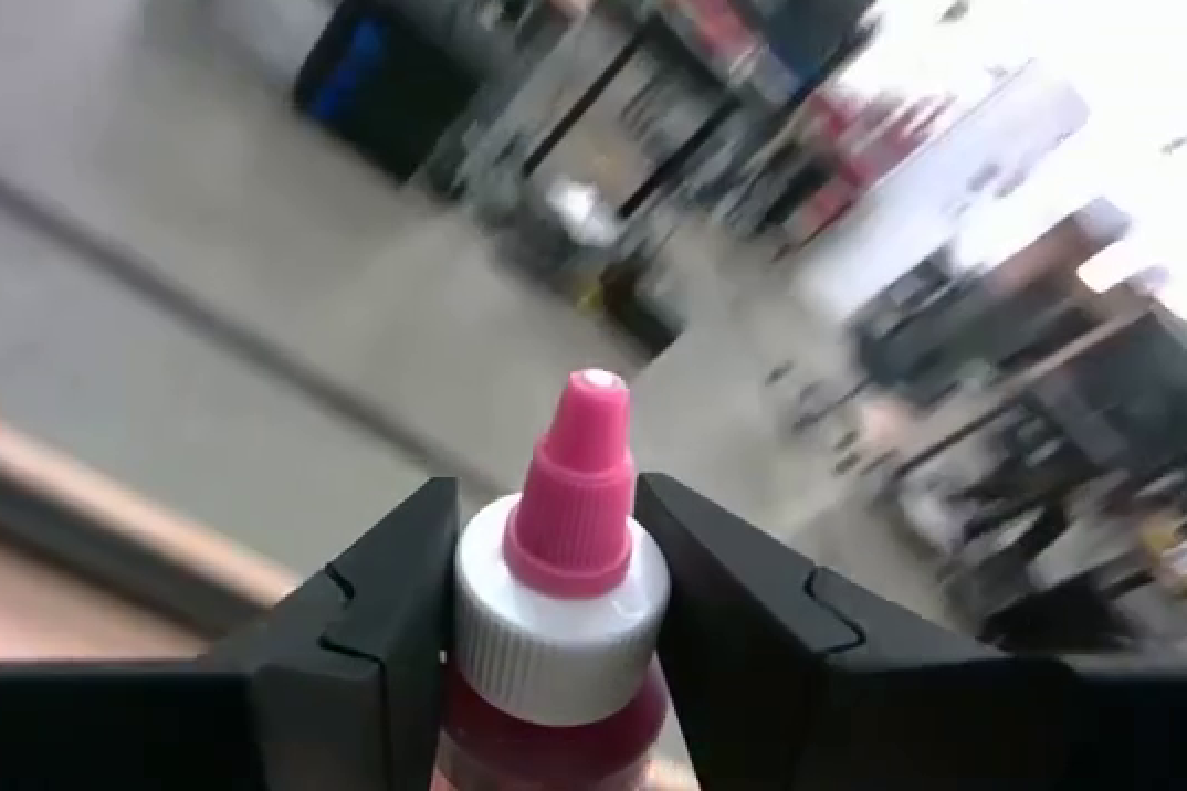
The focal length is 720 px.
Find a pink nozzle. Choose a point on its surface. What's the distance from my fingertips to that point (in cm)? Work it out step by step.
Where the fingertips would meet: pixel (562, 514), depth ≈ 10.9 cm
Pink nozzle: pixel (569, 533), depth ≈ 8.1 cm
Ahead = object depth − fingertip depth = 8.1 − 10.9 = -2.8 cm
Right of the fingertips ≈ -0.2 cm
Down from the fingertips ≈ -0.3 cm
Distance = √(ahead² + right² + down²) = √((-2.8)² + (-0.2)² + (-0.3)²) = 2.8 cm
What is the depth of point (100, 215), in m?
1.79
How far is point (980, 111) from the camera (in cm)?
404.2
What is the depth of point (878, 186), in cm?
436.0
